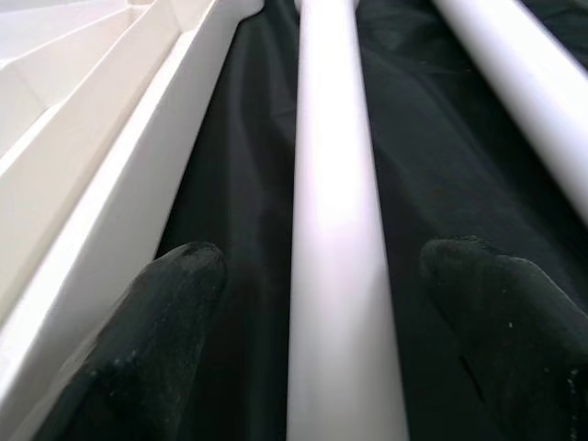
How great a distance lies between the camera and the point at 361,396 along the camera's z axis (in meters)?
0.088

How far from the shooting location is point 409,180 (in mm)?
159

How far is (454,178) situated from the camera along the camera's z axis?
6.23 inches

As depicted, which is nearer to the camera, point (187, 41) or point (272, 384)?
point (272, 384)

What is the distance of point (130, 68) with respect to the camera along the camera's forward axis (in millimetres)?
138

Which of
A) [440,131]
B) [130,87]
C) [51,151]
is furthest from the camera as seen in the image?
[440,131]

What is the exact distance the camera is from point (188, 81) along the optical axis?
0.557 feet

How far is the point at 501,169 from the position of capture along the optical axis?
160 millimetres

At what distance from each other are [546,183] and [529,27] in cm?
7.9

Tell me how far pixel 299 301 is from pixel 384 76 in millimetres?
159

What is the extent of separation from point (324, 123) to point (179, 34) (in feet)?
0.335

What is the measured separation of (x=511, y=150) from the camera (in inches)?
6.58

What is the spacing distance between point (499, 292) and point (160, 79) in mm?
143

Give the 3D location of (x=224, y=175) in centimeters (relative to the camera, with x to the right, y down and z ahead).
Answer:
(-3.1, -1.8, 16.2)

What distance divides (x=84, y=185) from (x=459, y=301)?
10.5cm

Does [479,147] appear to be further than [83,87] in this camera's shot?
Yes

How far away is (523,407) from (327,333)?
45mm

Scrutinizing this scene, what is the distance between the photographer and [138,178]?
0.399 feet

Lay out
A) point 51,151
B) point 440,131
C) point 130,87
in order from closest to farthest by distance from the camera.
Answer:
point 51,151, point 130,87, point 440,131

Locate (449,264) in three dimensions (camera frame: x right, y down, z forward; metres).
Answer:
(0.038, 0.012, 0.090)

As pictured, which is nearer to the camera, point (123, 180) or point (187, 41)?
point (123, 180)

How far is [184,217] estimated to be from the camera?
0.491 feet

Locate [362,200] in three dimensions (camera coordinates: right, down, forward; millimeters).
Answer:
(23, -5, 123)
